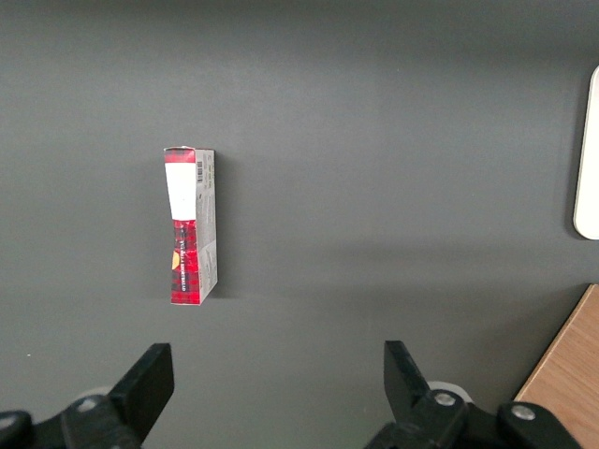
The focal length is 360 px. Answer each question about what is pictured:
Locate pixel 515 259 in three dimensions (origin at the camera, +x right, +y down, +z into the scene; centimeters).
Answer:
(33.2, 4.7, 56.3)

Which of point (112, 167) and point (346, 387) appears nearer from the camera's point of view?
point (112, 167)

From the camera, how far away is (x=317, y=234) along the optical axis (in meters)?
0.557

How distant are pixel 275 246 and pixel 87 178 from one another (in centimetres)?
29.9

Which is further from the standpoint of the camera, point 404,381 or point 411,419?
point 404,381

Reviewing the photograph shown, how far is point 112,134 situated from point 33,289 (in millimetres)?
283

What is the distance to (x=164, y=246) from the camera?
562 mm

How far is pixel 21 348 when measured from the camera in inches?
23.36

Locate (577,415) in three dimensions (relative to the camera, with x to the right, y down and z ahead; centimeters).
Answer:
(37.4, 25.4, 49.3)

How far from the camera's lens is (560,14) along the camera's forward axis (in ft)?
1.640

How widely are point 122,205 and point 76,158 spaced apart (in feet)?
0.306

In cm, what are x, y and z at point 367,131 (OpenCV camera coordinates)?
(9.5, -14.3, 52.7)

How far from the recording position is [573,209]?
548 millimetres

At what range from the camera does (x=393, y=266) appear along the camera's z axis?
56.5cm

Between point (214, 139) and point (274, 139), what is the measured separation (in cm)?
8.7

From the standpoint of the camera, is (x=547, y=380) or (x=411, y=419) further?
(x=547, y=380)

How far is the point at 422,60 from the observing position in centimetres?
50.8

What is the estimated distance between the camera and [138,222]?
21.74 inches

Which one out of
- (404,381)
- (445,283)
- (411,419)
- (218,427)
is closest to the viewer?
(411,419)

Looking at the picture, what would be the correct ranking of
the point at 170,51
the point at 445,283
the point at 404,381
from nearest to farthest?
the point at 404,381, the point at 170,51, the point at 445,283

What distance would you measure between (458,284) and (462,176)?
17.0 centimetres

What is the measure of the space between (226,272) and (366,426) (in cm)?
36.2

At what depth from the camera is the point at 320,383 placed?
0.604m
